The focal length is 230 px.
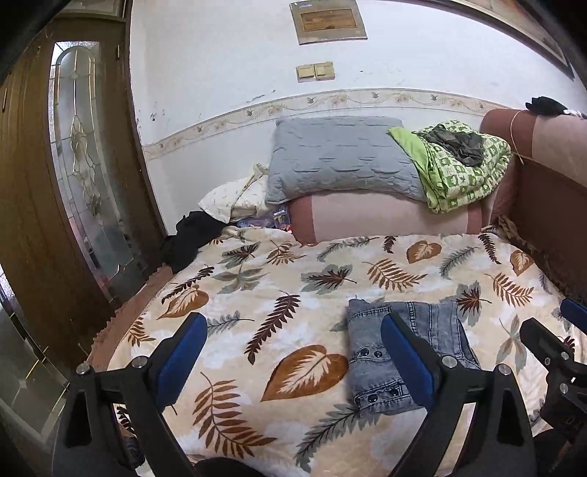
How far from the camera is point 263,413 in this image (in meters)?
0.300

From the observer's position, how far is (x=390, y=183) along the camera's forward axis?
0.718 meters

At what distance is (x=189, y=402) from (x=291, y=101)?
116.0cm

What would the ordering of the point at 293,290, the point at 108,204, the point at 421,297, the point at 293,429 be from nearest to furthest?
1. the point at 293,429
2. the point at 421,297
3. the point at 293,290
4. the point at 108,204

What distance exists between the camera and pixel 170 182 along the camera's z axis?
120.4 centimetres

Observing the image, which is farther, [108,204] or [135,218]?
[135,218]

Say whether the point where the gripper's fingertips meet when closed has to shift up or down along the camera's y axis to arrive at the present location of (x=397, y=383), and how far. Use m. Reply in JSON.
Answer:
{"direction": "down", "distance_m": 0.163}

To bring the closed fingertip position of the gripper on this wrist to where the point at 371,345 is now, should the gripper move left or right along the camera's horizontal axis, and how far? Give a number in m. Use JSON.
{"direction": "right", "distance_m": 0.138}

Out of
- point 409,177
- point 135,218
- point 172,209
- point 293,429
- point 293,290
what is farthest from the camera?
point 172,209

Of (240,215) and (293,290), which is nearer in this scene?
(293,290)

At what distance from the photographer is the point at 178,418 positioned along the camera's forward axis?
0.288 m

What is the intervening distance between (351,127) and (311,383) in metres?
0.889

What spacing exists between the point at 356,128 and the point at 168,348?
949 millimetres

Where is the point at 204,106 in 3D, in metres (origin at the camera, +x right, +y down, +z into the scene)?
(-0.475, -0.782, 0.957)

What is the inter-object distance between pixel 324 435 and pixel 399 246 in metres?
0.636

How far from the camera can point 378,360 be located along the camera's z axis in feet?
1.047

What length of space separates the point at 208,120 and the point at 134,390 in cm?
126.9

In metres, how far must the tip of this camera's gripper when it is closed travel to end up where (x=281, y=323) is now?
0.390

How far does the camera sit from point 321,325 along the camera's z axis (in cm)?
47.8

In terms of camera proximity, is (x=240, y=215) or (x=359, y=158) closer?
(x=359, y=158)

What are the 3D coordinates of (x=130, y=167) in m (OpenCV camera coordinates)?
(-0.931, -0.484, 0.979)

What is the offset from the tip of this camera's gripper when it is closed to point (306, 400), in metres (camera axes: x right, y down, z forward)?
(0.024, 0.213, 0.185)

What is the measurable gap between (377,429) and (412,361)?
29.4 centimetres

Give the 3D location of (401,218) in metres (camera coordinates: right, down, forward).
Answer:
(0.401, -0.124, 0.756)

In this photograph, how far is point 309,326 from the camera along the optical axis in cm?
48.0

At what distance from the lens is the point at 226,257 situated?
80.2 cm

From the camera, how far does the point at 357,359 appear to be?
0.336m
